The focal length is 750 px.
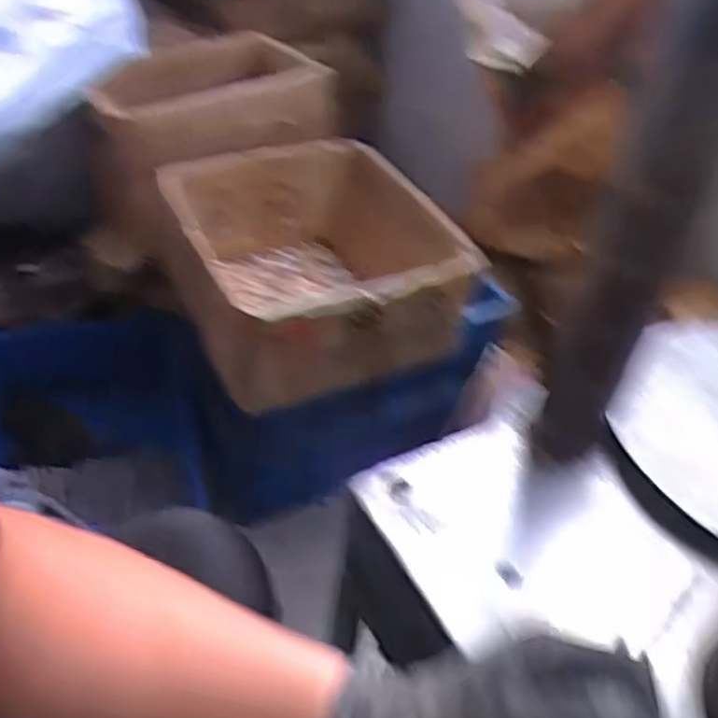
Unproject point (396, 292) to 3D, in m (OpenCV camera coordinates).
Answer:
(0.038, -0.067, 0.757)

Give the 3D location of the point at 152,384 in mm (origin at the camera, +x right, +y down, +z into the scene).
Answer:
(-307, 37, 1107)

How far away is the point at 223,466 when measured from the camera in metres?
1.08

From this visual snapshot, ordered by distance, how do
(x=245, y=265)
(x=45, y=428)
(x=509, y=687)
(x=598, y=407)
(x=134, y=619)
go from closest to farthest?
(x=509, y=687) → (x=134, y=619) → (x=598, y=407) → (x=245, y=265) → (x=45, y=428)

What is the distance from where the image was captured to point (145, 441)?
109.3 cm

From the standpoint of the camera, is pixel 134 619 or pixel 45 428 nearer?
pixel 134 619

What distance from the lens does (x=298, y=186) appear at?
0.97 metres

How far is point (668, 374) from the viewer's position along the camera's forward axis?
2.222ft

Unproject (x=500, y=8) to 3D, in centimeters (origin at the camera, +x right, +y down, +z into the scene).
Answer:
(19.6, -48.5, 103.9)

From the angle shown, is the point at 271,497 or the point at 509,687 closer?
the point at 509,687

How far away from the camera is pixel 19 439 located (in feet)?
3.51

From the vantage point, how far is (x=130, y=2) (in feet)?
3.36

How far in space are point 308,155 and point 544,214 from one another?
42.4 centimetres

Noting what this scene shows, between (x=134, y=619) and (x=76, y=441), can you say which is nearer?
(x=134, y=619)

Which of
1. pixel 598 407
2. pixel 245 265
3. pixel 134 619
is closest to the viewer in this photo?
pixel 134 619

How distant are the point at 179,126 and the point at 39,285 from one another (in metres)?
0.32

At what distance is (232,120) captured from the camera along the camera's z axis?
1.06 metres

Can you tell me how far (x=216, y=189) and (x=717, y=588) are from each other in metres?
0.71

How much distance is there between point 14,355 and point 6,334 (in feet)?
0.12

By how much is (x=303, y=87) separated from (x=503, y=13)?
0.32 m

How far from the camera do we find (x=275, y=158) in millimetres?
941

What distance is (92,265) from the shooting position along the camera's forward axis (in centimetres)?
109.2

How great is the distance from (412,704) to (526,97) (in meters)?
0.98
